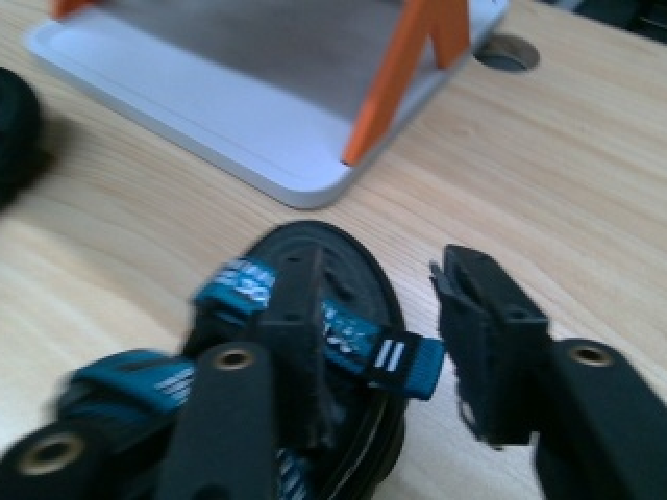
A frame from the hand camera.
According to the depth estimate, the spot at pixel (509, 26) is 13.3 inches from the camera.
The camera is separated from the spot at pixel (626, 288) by 8.3 inches.
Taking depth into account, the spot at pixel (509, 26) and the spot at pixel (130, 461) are 14.8 inches apart.
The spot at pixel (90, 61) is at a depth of 11.4 inches.
